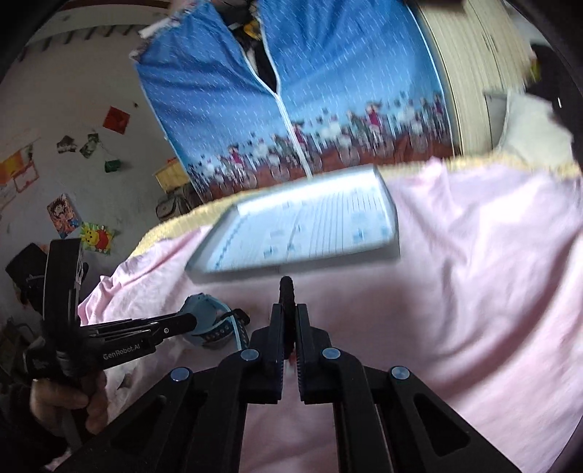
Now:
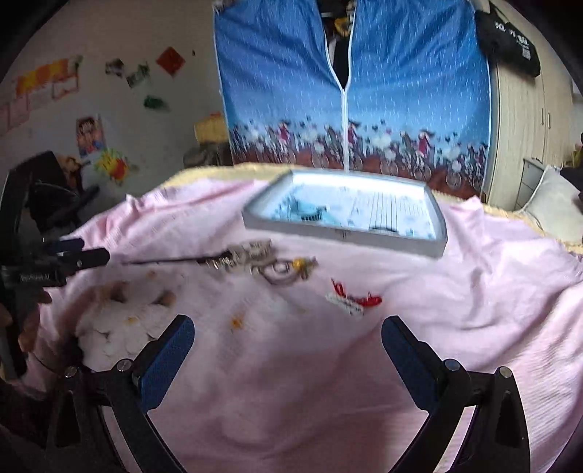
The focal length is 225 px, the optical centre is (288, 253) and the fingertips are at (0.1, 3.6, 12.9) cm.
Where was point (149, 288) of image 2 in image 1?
[117, 373]
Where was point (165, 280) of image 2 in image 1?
[126, 362]
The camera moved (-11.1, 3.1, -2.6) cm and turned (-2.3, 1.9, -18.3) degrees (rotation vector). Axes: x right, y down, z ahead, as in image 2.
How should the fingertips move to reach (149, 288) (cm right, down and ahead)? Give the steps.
In image 1: (117, 373)
Lens distortion: too large to triangulate
Depth ≈ 21.9 cm
Right of the camera ≈ -15.9 cm
Down from the camera ≈ 4.1 cm
From the fingertips = (right, down, depth) − fingertips = (-15.9, 4.1, 21.9) − (0.1, 3.6, 12.9) = (-16.0, 0.5, 9.0) cm
Between the fingers? no
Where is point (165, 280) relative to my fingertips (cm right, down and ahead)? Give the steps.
In image 1: (126, 362)
Lens distortion: too large to triangulate
Depth ≈ 23.3 cm
Right of the camera ≈ -14.4 cm
Down from the camera ≈ 3.2 cm
From the fingertips = (right, down, depth) − fingertips = (-14.4, 3.2, 23.3) − (0.1, 3.6, 12.9) = (-14.5, -0.4, 10.4) cm
Between the fingers? no
